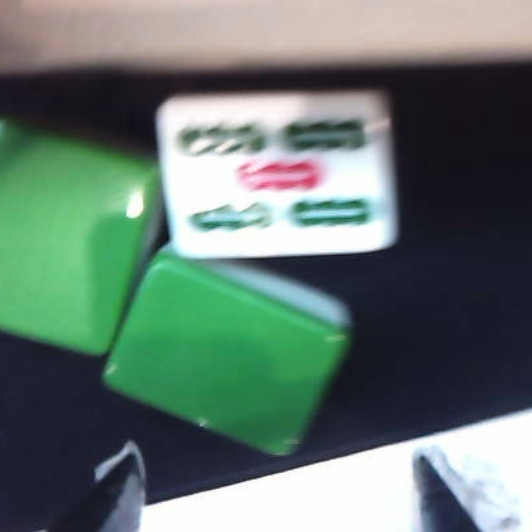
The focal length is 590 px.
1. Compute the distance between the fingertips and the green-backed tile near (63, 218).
66 millimeters
